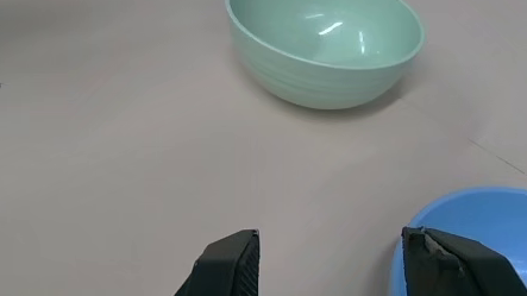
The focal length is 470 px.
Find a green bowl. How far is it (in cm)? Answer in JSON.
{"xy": [326, 38], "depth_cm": 34.6}
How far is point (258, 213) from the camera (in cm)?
24.8
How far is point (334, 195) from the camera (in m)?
0.265
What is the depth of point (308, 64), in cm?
26.3
